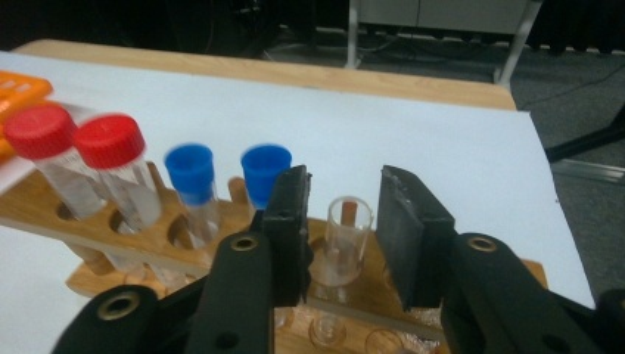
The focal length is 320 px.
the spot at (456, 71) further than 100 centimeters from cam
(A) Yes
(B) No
A

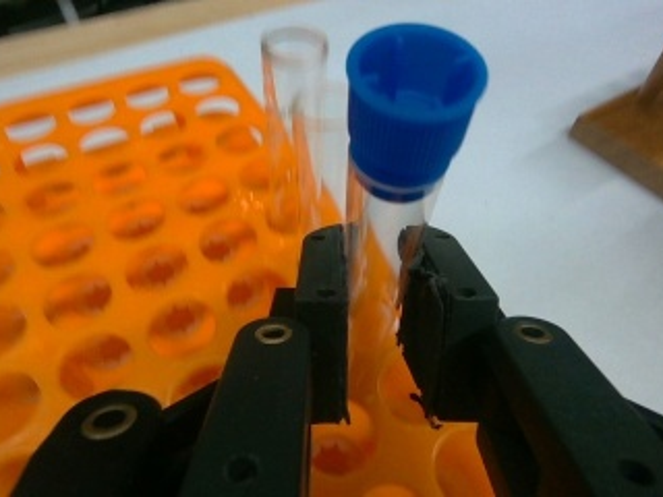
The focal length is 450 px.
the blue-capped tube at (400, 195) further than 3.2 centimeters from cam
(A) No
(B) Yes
B

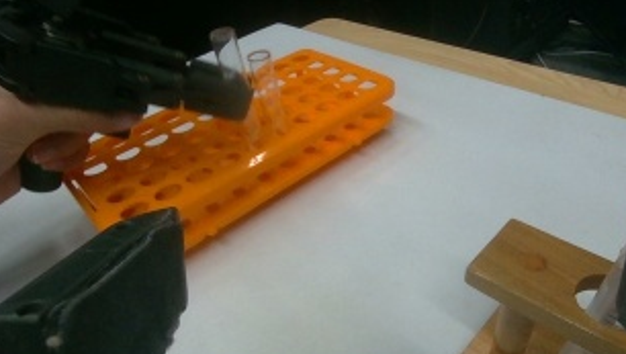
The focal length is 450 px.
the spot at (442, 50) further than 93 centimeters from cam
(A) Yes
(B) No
B

